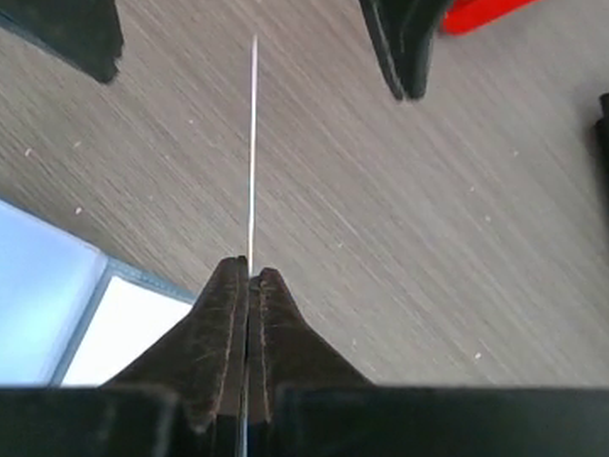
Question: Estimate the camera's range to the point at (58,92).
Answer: 12.0 inches

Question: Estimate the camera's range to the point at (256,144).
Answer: 14.1 inches

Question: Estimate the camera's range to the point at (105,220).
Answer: 11.9 inches

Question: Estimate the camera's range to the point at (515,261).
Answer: 17.5 inches

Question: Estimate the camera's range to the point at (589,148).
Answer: 20.6 inches

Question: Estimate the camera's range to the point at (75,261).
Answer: 11.0 inches

